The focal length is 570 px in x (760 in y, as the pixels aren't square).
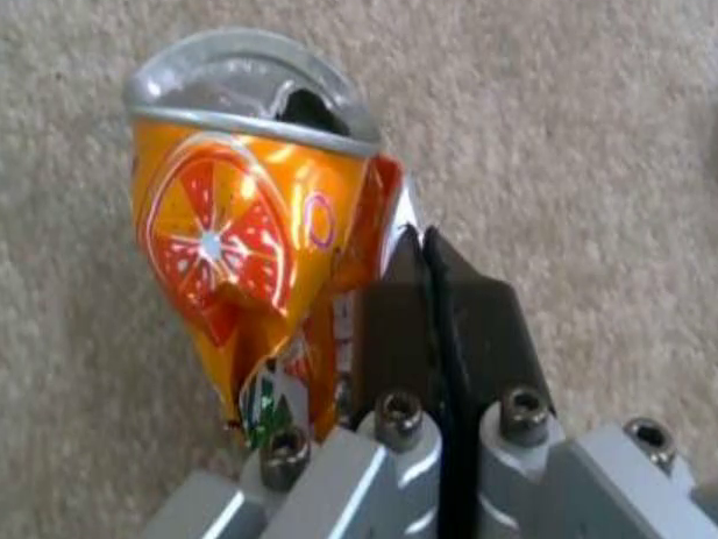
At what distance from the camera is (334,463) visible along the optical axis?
3.27 inches

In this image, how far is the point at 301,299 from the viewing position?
0.430 feet

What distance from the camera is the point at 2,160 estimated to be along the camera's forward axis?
0.155 meters

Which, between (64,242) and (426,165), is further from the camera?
(426,165)

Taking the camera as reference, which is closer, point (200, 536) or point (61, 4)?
point (200, 536)

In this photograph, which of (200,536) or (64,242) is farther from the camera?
(64,242)

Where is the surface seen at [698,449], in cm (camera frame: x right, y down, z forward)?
(11.1, 4.4, 18.0)

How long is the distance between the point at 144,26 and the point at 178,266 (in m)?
0.093

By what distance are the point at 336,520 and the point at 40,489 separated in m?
0.087

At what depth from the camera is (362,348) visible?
0.110 meters

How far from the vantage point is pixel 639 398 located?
7.06 inches

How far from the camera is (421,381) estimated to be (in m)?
0.103

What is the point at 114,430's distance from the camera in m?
0.136

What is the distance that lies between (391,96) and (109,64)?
9.3 cm

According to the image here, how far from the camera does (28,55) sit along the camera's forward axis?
170mm

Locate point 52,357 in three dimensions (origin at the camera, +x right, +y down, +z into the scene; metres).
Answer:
(-0.074, 0.016, 0.139)

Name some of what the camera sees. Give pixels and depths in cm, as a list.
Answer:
- crushed orange can (261, 225): 12.5 cm

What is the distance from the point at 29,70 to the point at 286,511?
0.474 feet
